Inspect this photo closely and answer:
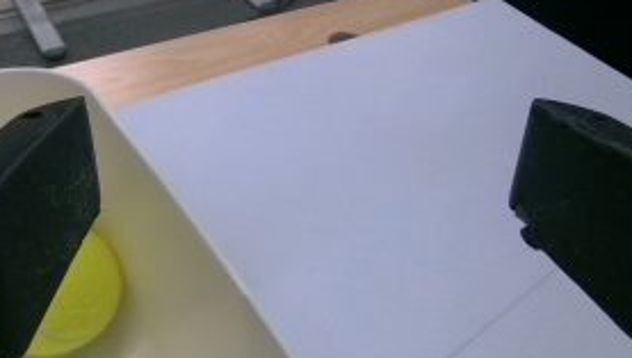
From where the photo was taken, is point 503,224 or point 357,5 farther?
point 357,5

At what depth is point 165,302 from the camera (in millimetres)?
224

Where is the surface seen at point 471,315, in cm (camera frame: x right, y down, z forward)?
(10.1, 9.0, 33.7)

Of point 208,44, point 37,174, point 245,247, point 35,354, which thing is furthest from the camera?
point 208,44

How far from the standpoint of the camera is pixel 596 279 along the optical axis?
0.082 m

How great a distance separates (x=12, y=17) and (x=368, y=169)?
1.628 metres

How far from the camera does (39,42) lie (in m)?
1.419

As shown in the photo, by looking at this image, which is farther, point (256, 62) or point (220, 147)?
point (256, 62)

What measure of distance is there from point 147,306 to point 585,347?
280mm

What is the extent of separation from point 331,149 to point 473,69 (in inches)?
8.99

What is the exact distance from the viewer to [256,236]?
34.1 cm

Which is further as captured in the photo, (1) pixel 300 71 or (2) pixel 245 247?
(1) pixel 300 71

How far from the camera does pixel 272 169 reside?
38.6 cm

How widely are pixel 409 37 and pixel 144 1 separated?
1494 millimetres

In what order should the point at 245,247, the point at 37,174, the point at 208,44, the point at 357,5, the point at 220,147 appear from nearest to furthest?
the point at 37,174 → the point at 245,247 → the point at 220,147 → the point at 208,44 → the point at 357,5

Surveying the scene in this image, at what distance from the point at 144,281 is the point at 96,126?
0.083m

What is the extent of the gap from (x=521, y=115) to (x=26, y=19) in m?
1.553

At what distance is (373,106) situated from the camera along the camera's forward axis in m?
0.470

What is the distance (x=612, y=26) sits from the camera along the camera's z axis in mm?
1167

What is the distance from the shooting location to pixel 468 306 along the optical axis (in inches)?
13.48

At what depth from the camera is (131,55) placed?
18.96 inches

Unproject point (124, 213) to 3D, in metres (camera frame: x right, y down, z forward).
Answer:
(-0.087, 0.016, 0.218)

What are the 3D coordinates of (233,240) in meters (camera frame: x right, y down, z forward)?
(-0.056, 0.042, 0.334)
